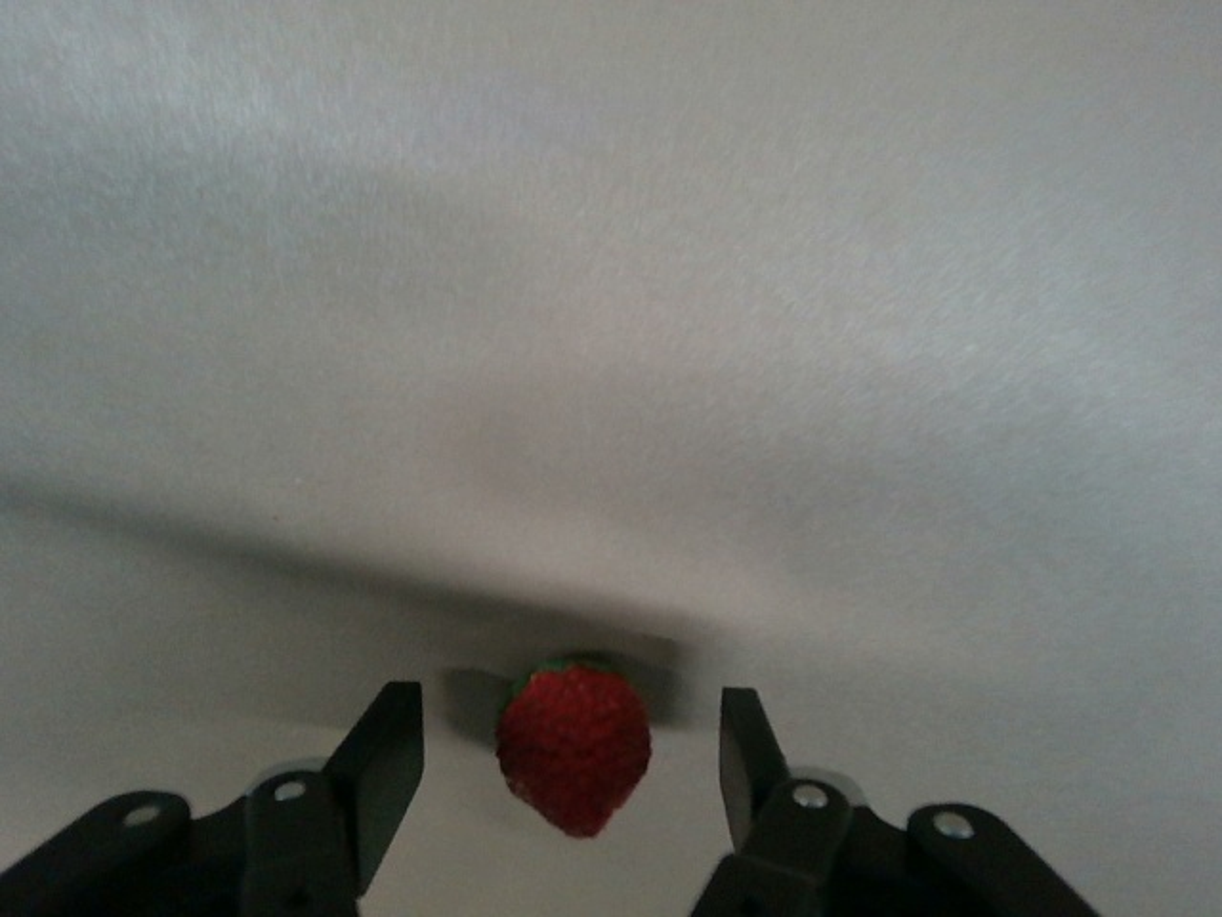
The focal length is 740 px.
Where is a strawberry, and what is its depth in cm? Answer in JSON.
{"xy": [575, 721], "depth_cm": 14.0}
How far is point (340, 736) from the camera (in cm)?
16.2
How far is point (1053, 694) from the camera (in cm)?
16.8
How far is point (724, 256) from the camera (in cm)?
14.3
